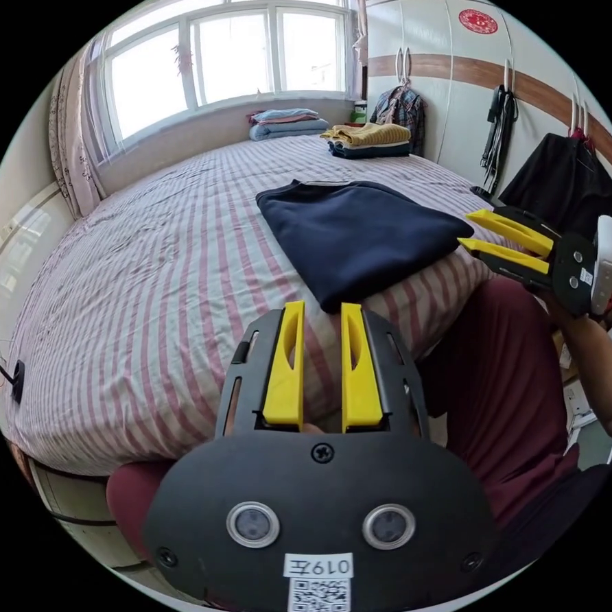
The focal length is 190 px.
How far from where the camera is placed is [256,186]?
0.545m

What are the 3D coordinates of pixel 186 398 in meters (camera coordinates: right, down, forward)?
(-0.150, 0.116, 0.199)

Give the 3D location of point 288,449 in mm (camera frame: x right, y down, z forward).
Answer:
(-6, 43, 48)

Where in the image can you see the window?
(230, 52)

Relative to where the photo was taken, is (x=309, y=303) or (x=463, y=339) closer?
(x=309, y=303)

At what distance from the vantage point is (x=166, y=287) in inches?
11.95

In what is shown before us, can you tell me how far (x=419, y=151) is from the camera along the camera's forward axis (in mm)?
1175

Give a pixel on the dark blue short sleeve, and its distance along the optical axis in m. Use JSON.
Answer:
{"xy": [355, 233], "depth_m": 0.286}

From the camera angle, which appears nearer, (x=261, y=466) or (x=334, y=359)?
(x=261, y=466)

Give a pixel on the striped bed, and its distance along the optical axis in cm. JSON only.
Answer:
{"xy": [155, 278], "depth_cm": 32.9}

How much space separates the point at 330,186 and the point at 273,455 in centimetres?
48.7

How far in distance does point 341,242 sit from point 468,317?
29.8cm

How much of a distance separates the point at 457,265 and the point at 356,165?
1.976 ft

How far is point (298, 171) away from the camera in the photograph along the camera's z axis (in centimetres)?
61.8

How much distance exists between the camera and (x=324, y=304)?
22.2 cm

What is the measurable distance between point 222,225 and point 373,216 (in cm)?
33.0

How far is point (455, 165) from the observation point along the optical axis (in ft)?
3.307

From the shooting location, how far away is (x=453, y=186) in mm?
493

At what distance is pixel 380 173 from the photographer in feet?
1.827

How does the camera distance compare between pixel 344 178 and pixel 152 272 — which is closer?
pixel 152 272
